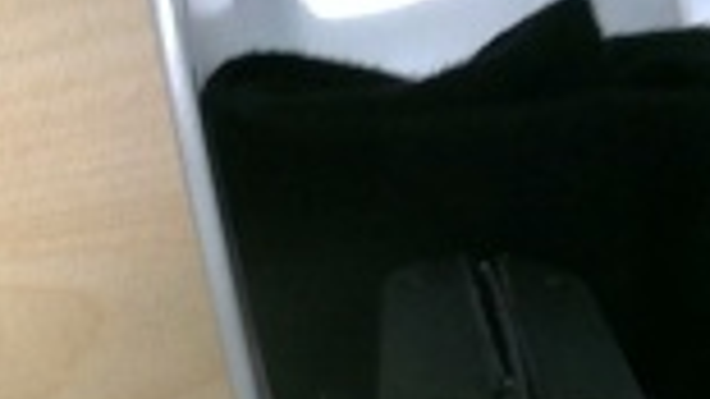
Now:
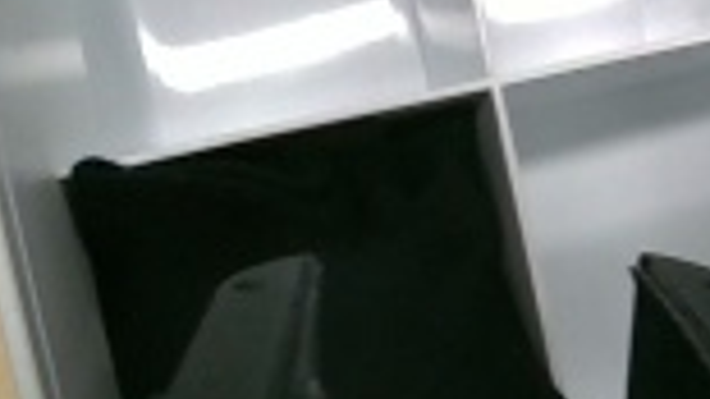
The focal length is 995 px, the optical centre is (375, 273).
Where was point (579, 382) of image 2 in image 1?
out of view
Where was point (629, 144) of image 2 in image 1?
out of view
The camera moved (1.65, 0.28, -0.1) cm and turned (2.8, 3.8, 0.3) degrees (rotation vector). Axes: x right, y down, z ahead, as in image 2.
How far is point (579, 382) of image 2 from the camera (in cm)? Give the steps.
Match in image 1: out of view, so can't triangulate
Depth: about 19.2 cm
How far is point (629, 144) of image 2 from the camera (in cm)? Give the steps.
Match in image 1: out of view, so can't triangulate
Depth: about 19.0 cm
